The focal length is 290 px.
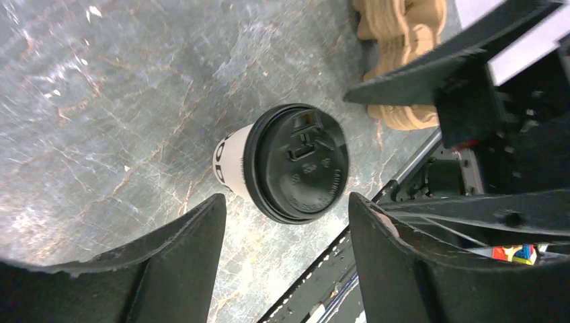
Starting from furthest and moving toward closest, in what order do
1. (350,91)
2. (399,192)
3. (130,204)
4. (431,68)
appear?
(399,192)
(130,204)
(350,91)
(431,68)

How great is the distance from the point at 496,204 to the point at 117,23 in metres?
0.30

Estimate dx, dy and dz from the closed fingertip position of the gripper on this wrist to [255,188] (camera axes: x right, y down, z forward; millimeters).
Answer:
(-21, -1, 41)

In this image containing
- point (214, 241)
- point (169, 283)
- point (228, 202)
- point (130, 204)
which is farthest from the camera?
point (228, 202)

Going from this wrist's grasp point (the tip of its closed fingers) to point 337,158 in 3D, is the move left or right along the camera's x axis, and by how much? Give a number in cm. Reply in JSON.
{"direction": "right", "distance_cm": 3.9}

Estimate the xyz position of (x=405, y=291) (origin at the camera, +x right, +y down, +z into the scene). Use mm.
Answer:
(32, 35, 79)

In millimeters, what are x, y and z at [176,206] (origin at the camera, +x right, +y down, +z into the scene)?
(-105, 41, 269)

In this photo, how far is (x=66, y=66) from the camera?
0.22 metres

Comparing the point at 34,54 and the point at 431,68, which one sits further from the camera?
the point at 34,54

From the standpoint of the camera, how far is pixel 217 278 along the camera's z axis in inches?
11.53

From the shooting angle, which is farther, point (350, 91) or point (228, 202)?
point (228, 202)

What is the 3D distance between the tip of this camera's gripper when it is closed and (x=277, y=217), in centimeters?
5.6

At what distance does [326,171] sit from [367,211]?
103 millimetres

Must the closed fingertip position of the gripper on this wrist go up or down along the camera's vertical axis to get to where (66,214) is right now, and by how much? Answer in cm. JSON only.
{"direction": "down", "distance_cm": 2.2}

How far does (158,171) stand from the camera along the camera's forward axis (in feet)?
0.85

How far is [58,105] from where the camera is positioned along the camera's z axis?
0.719 ft

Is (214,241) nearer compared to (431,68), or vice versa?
(214,241)

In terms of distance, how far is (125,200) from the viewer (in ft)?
0.81

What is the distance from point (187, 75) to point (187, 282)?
8.85 inches

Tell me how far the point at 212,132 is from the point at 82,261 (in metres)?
0.15

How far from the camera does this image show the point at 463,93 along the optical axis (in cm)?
19.9

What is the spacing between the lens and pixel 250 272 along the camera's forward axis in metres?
0.31

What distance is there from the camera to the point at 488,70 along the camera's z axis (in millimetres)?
182

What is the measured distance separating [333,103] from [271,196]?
22.3 cm

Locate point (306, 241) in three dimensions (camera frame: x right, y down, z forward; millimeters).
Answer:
(20, 96, 356)

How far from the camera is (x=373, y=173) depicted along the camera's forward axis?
42.5 centimetres

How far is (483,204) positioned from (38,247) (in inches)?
11.67
